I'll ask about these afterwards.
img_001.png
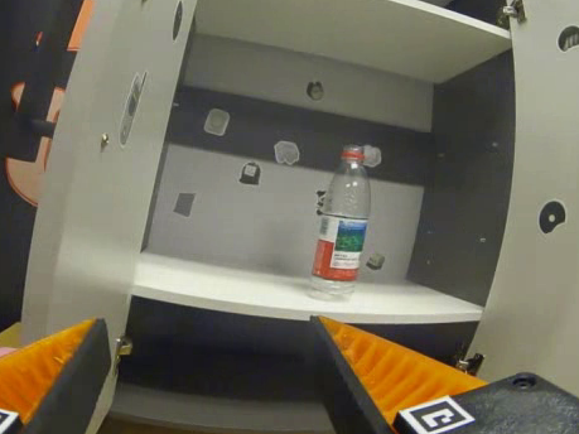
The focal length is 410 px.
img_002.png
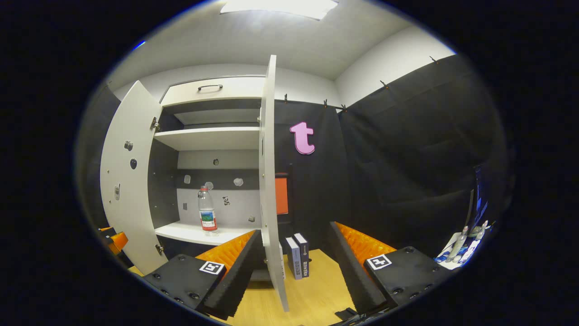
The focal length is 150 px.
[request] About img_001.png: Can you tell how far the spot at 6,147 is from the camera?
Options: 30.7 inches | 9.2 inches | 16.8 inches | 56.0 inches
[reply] 30.7 inches
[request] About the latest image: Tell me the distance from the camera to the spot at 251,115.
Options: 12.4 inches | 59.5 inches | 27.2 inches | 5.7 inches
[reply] 27.2 inches
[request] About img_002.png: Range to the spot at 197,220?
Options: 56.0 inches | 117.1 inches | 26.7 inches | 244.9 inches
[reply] 26.7 inches
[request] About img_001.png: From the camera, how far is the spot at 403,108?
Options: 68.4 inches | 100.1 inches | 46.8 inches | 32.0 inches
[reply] 32.0 inches
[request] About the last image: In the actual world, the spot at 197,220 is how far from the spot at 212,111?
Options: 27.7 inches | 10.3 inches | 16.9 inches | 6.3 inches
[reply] 27.7 inches
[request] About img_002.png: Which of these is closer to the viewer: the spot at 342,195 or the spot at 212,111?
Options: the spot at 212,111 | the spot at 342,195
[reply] the spot at 212,111
